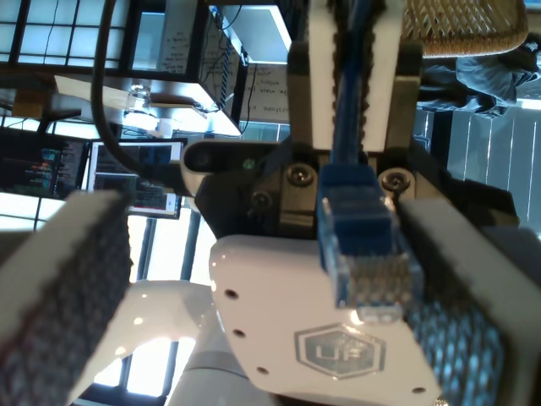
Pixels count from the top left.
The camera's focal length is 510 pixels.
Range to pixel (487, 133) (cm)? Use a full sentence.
The estimated depth of pixel (487, 133) from the camera is 276.5 centimeters.
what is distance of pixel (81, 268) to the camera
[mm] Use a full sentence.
The depth of pixel (81, 268) is 97 millimeters.
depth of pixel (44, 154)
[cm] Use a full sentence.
From where the picture was taken, pixel (44, 154) is about 226.9 centimeters away.
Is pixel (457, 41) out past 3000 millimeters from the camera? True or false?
false
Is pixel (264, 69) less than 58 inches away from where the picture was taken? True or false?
false
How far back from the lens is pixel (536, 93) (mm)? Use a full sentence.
In this image, the depth of pixel (536, 93) is roughly 2631 millimeters.
